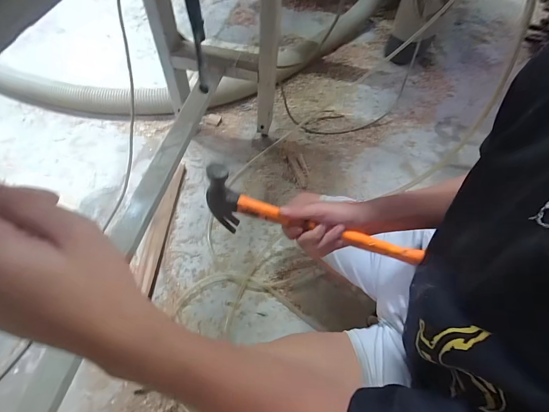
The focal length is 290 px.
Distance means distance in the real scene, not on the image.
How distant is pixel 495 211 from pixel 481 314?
92 millimetres

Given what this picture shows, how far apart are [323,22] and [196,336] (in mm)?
1731

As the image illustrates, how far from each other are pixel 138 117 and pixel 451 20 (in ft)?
5.22

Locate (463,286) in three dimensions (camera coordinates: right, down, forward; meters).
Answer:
(0.180, 0.077, 0.280)

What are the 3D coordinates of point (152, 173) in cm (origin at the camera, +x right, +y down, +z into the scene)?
(-25.7, -6.8, 61.3)

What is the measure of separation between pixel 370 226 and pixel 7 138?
4.418 ft

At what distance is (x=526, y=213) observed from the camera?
0.22m

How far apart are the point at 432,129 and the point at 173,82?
0.96 metres

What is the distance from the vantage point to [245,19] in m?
1.48

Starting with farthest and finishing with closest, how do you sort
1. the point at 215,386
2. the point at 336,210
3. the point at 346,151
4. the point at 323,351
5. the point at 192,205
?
1. the point at 346,151
2. the point at 192,205
3. the point at 336,210
4. the point at 323,351
5. the point at 215,386

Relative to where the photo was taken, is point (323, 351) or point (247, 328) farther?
point (247, 328)

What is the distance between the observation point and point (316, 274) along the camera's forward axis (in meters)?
0.82

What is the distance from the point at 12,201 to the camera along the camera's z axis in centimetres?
17.3

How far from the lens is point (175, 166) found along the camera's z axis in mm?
645

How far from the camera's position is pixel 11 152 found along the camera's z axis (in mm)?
1068

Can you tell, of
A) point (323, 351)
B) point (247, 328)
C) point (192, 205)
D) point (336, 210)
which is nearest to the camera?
point (323, 351)

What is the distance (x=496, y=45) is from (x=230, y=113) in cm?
137.6

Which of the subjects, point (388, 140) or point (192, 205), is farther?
point (388, 140)

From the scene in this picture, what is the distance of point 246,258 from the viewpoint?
2.794 ft

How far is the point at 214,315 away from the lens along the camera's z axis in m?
0.77

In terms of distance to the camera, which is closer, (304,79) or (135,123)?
(135,123)

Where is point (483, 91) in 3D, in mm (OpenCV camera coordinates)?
(890, -488, 1243)

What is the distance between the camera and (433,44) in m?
1.35
